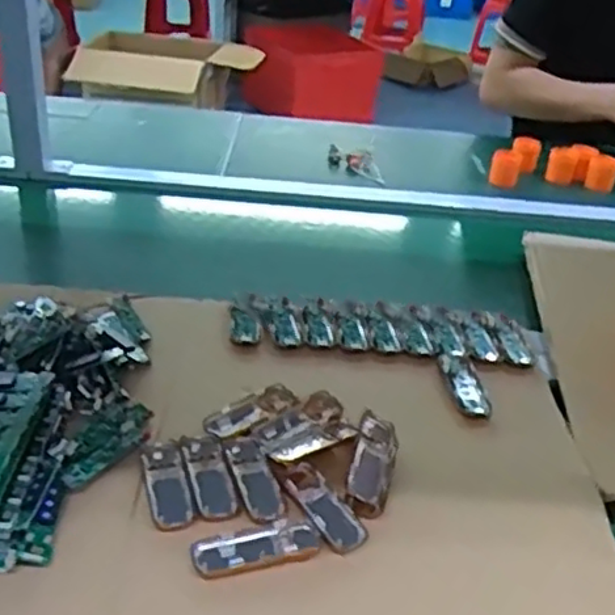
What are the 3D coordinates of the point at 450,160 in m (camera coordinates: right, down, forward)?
(0.243, -0.249, 1.331)

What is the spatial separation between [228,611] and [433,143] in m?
0.993

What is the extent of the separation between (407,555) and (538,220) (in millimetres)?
773

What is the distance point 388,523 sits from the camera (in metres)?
0.526

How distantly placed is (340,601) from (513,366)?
0.317 meters

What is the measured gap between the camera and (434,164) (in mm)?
1324

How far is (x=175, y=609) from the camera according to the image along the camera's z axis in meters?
0.457

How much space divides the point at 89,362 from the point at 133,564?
0.639 feet

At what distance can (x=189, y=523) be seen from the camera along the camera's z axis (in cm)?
51.3

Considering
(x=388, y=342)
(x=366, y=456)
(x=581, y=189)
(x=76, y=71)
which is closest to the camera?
(x=366, y=456)

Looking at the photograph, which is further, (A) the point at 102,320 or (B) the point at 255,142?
(B) the point at 255,142

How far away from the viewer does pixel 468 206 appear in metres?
1.126

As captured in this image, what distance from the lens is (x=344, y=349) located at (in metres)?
0.706

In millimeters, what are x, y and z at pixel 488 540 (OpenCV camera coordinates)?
(122, 157, 520)

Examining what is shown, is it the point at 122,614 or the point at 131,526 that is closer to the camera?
the point at 122,614

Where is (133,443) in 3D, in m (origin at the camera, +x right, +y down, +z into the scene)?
(-0.130, 0.102, 0.574)

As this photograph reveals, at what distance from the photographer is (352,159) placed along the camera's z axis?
1109 mm

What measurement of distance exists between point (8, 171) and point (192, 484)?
614 mm

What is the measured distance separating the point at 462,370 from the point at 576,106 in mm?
725

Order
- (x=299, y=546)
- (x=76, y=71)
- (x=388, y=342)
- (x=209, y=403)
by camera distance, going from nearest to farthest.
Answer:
(x=299, y=546), (x=209, y=403), (x=388, y=342), (x=76, y=71)

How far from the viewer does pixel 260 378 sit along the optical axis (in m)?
0.667

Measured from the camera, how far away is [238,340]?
0.701 m

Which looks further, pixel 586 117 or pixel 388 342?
pixel 586 117
